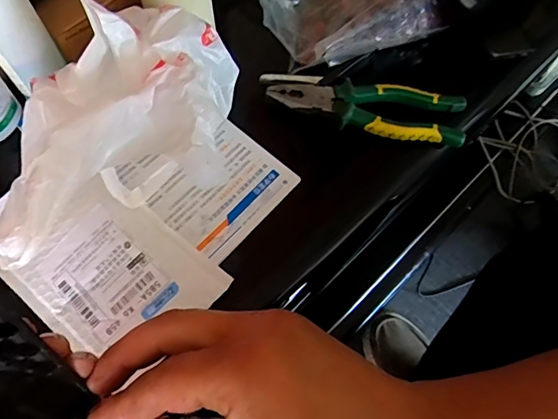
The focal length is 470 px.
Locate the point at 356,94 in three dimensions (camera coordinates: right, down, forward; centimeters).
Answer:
(7.6, -11.2, 46.0)

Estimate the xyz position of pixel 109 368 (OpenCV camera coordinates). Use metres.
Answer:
(-0.077, 0.073, 0.216)

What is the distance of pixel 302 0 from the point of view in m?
0.498

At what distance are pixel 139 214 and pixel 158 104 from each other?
4.66 inches

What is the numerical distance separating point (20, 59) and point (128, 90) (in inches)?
4.71

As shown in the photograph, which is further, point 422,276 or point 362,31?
point 422,276

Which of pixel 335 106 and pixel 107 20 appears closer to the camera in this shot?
pixel 107 20

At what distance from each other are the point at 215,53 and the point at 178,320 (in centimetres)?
29.4

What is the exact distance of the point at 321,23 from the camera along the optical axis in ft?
1.613

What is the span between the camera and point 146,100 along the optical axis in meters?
0.321

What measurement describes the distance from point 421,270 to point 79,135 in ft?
2.073

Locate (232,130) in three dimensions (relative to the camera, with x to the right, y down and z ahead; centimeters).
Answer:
(-4.6, -7.7, 46.2)

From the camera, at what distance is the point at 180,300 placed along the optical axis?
0.385m

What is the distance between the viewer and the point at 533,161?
814 millimetres

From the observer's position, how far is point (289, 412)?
0.164 m

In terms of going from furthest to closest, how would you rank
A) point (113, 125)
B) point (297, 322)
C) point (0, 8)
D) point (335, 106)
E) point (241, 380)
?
point (335, 106)
point (0, 8)
point (113, 125)
point (297, 322)
point (241, 380)

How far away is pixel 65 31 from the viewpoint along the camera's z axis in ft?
1.448

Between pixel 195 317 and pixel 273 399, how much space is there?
2.20 inches

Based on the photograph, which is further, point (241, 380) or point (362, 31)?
point (362, 31)

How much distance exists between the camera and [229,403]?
0.169 meters

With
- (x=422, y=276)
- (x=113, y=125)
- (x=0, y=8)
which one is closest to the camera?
(x=113, y=125)

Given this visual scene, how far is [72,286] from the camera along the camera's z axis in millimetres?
394

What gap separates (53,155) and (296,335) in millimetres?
215
